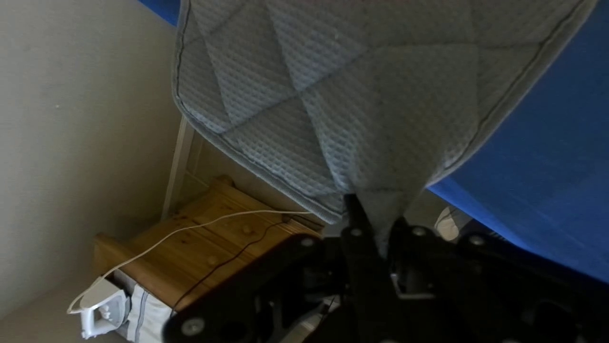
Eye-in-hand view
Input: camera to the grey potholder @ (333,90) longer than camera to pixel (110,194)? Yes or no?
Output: No
